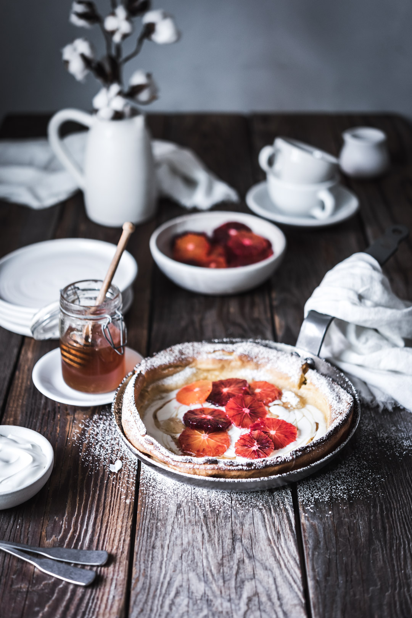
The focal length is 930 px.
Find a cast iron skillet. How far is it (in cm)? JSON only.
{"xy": [304, 351], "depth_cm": 99.6}
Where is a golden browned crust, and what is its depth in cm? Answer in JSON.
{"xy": [223, 368], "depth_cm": 99.5}
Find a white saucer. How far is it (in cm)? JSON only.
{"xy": [279, 216], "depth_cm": 133.4}
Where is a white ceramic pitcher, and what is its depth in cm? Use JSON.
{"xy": [110, 167], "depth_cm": 128.7}
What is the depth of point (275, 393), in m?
0.957
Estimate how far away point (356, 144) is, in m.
1.490
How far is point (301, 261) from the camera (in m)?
1.281
